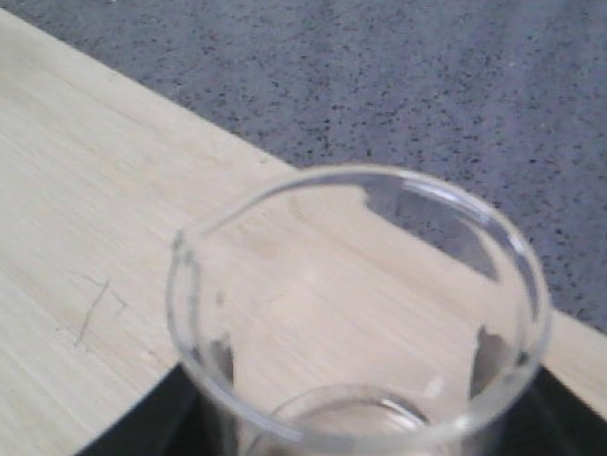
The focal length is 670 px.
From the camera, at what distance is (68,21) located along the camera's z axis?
0.328 meters

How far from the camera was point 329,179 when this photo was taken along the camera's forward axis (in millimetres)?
193

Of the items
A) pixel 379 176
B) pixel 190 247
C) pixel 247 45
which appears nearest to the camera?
pixel 190 247

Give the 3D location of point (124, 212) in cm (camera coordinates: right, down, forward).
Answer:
(-4.9, -0.4, 19.1)

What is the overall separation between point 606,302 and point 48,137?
178mm

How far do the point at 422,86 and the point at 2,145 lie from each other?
15.9cm

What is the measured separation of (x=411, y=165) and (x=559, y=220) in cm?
5.4

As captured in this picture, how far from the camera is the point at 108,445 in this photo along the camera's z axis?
0.084m

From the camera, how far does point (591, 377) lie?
0.469 ft

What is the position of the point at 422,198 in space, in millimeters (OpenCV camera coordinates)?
(39, -10, 219)

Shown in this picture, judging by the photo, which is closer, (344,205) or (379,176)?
(344,205)

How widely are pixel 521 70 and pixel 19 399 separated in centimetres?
23.2

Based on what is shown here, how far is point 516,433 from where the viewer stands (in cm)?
9.4

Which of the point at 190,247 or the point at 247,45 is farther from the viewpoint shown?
the point at 247,45

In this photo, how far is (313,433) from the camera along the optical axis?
0.101 metres

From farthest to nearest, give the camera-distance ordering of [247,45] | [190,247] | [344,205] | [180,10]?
[180,10], [247,45], [344,205], [190,247]

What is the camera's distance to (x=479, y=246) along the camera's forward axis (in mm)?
188

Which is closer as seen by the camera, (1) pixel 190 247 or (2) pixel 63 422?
(2) pixel 63 422

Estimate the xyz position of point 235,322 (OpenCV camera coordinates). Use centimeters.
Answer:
(-1.6, 2.2, 15.7)

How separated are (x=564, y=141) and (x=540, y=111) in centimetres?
2.2

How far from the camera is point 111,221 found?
0.619 feet

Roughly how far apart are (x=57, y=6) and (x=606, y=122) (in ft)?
0.867

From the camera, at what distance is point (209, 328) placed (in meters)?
0.142
